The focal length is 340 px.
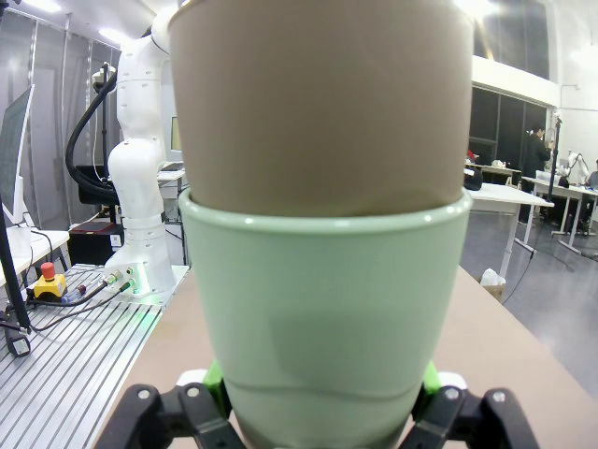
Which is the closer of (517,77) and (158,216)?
(158,216)

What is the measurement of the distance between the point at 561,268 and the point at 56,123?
6395mm

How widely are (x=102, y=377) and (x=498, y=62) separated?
24.490 feet

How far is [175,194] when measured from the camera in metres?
2.381

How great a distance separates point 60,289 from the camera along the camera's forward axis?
72.4cm

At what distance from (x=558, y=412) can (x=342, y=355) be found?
1.364 ft

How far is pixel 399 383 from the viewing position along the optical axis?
81 millimetres

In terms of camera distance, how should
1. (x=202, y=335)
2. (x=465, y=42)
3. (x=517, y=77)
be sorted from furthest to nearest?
(x=517, y=77), (x=202, y=335), (x=465, y=42)

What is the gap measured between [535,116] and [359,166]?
26.203 ft

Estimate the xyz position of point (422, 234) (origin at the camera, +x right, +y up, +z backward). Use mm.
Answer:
(25, 0, -64)

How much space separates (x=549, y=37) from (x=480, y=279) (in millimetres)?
6767

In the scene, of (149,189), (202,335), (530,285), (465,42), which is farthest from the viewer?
(530,285)

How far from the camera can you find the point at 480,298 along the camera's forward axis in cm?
57.1

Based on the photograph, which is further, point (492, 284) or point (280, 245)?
point (492, 284)

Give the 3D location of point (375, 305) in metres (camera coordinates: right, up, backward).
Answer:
(0.016, -0.015, -0.068)

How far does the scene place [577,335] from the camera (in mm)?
1764

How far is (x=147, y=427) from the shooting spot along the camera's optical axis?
0.079 m

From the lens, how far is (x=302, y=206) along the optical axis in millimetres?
64

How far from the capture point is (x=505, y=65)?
17.424 feet

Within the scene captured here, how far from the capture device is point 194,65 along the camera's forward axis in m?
0.061

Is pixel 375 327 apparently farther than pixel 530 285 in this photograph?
No

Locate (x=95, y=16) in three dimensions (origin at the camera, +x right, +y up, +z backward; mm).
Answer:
(-2566, 2766, -3001)

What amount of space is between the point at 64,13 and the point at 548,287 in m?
6.068
